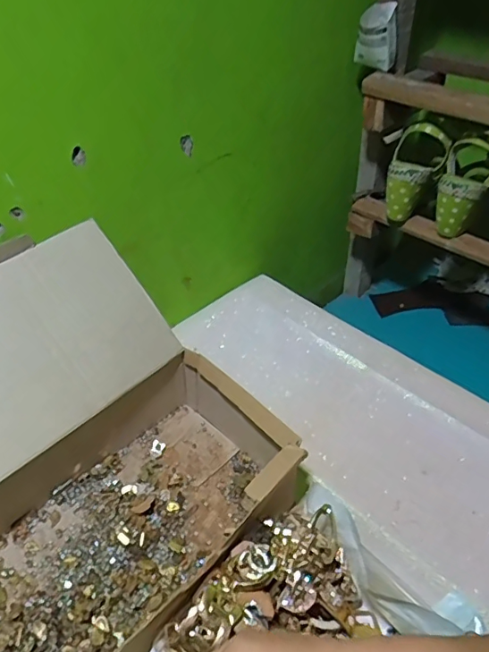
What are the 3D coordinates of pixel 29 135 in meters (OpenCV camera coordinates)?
(-0.216, -0.191, 0.514)

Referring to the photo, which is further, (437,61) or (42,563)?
(437,61)

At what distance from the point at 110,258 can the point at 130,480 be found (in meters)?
0.260

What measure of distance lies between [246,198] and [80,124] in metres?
0.299

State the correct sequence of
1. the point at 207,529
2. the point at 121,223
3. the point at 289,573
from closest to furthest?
the point at 289,573 → the point at 207,529 → the point at 121,223

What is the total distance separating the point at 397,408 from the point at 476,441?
0.100 meters

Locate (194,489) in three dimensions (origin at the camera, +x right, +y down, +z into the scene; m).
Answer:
(-0.058, 0.189, 0.585)

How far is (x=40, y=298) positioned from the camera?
21.79 inches

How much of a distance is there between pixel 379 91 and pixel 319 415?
0.467 metres

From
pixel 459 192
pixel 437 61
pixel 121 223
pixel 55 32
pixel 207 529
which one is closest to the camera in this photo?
pixel 55 32

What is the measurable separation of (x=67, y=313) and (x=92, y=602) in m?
0.291

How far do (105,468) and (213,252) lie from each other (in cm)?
35.9

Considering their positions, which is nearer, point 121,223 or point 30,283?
point 30,283

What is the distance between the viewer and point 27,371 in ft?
1.731

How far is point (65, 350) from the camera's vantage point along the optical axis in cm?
54.9

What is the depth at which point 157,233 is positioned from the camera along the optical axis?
691 mm

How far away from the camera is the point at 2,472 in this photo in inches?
19.50

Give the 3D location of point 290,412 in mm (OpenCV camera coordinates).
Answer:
(60, 115, 673)

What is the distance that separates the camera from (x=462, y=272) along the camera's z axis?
1042 mm

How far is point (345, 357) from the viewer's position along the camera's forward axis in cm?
72.6

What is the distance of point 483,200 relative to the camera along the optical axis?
698mm

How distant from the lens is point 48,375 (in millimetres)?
536

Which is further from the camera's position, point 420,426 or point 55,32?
point 420,426
